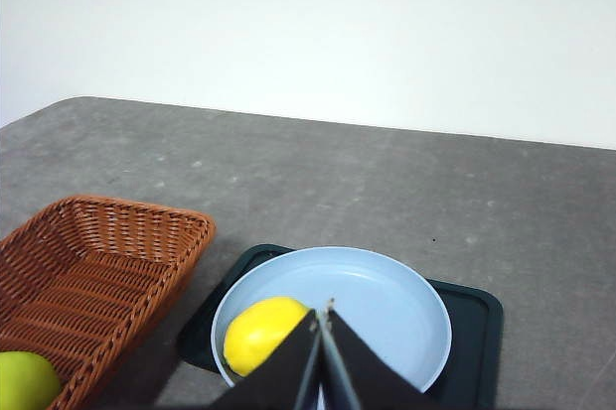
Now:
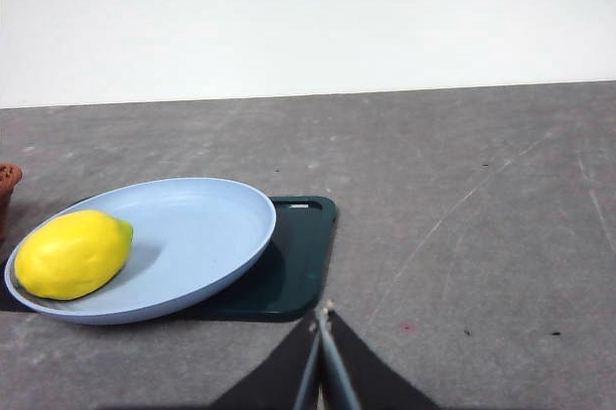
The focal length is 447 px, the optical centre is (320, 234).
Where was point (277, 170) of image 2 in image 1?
[434, 239]
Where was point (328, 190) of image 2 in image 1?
[489, 278]
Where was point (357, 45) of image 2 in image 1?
[525, 92]
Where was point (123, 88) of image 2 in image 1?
[277, 103]
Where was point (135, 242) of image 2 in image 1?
hidden
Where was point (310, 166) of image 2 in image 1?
[468, 240]
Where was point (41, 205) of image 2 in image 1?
[217, 242]
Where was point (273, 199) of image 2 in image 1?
[437, 285]
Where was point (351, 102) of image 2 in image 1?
[507, 153]
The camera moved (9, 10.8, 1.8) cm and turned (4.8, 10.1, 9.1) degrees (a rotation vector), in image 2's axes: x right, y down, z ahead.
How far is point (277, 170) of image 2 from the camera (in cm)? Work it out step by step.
In image 1: (434, 239)
Lens distortion: small
Corrected for the turn = (434, 239) rotated by (-4.8, -10.1, -9.1) degrees = (356, 264)
Shift in y = 264 - 170 = 94 px
Pixels from centre = 264 - 234 = 30 px
Depth = (focal length × move down - pixels from centre × move ahead) / shift = (447 × 10.8 - 30 × 1.8) / 94 = (4827.6 - 54) / 94 = 4773.6 / 94 = 50.8 cm
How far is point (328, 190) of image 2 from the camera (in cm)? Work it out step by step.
In image 1: (489, 278)
Lens distortion: small
Corrected for the turn = (489, 278) rotated by (-4.8, -10.1, -9.1) degrees = (413, 293)
Shift in y = 293 - 190 = 103 px
Pixels from centre = 293 - 234 = 59 px
Depth = (focal length × move down - pixels from centre × move ahead) / shift = (447 × 10.8 - 59 × 1.8) / 103 = (4827.6 - 106.2) / 103 = 4721.4 / 103 = 45.8 cm
